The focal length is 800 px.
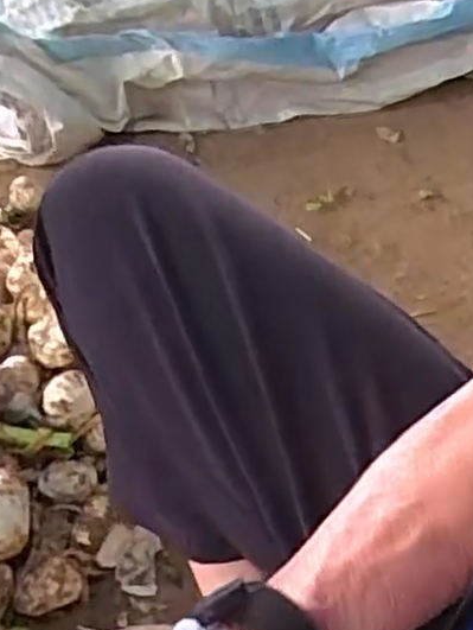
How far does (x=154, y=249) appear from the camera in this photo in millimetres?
445

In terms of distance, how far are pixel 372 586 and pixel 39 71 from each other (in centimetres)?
84.6

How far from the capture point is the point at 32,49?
38.85 inches

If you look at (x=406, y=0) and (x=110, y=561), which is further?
(x=406, y=0)

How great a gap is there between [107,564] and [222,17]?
0.786 metres

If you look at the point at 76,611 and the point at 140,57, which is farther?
the point at 140,57

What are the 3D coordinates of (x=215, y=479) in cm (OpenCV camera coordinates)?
(-1.1, 8.7, 43.1)

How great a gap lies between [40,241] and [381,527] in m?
0.254

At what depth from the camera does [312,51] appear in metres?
1.074

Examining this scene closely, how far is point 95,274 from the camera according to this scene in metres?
0.446

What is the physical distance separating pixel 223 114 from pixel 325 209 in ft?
0.720

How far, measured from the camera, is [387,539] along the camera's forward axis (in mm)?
309

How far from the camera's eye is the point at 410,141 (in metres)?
1.100

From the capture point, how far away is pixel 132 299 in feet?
1.445

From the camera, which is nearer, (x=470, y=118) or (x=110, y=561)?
(x=110, y=561)

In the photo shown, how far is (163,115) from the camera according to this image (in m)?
1.093

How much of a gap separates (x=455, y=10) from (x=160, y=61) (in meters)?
0.413

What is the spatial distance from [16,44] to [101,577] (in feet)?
2.083

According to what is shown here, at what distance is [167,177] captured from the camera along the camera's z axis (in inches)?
18.52

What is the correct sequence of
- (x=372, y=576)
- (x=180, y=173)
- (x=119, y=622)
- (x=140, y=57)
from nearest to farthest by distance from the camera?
1. (x=372, y=576)
2. (x=180, y=173)
3. (x=119, y=622)
4. (x=140, y=57)

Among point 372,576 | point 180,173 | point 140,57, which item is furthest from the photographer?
point 140,57

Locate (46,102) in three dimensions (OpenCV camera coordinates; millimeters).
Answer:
(-233, -262, 992)

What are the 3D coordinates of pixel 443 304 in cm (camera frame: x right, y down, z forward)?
(23.4, -1.2, 89.0)
